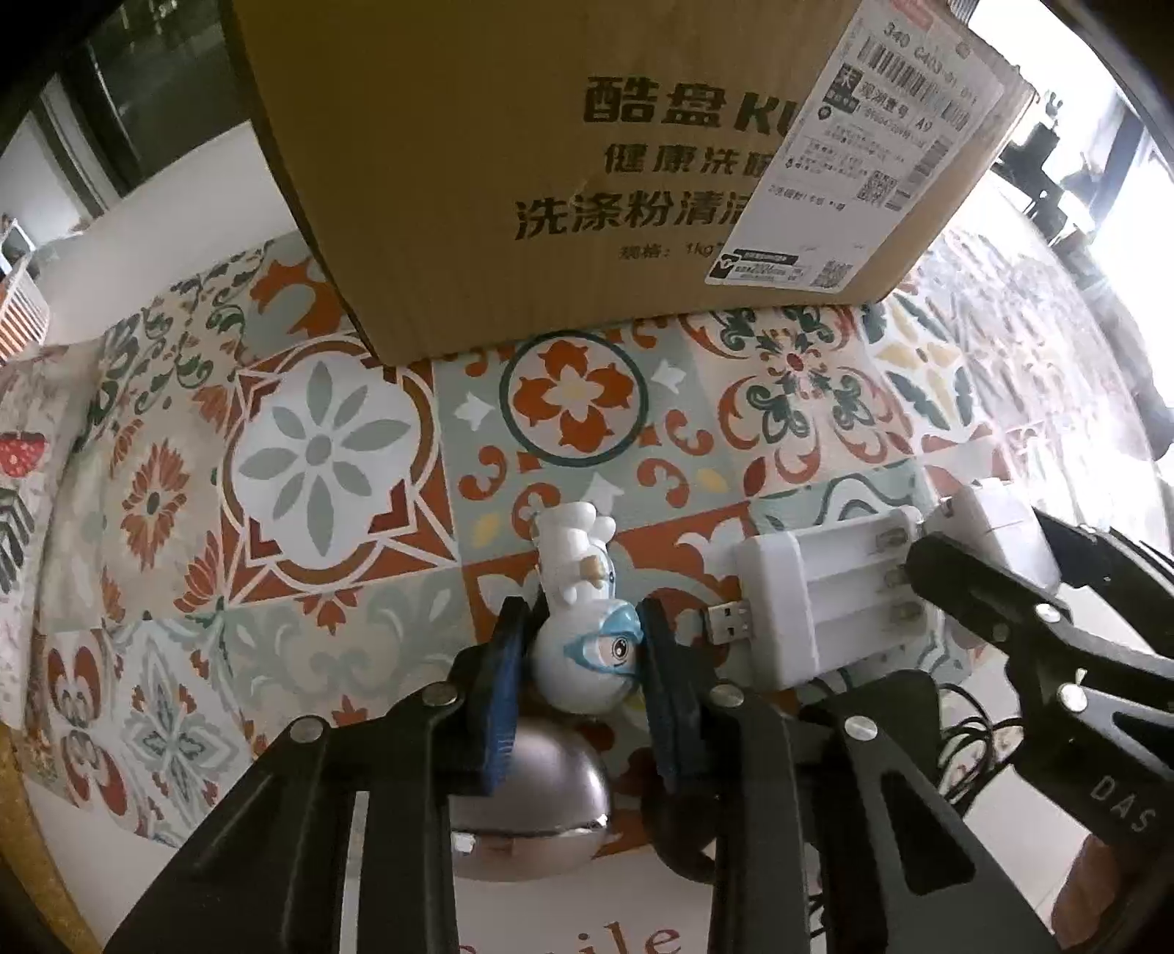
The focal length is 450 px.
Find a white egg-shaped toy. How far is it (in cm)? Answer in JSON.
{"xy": [585, 650], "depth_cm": 9.9}
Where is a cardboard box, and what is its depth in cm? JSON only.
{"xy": [507, 170], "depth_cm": 8.1}
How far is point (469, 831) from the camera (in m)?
0.08
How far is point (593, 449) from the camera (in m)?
0.15
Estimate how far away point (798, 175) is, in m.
0.09
